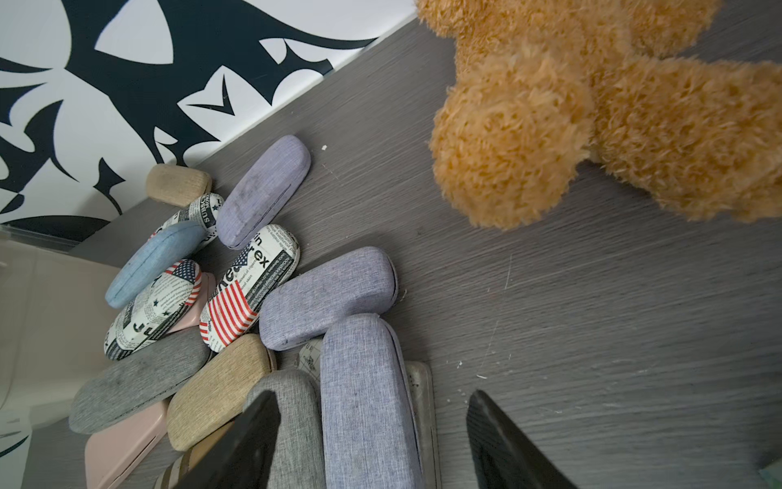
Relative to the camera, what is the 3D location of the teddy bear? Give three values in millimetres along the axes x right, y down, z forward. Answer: (75, -56, 104)
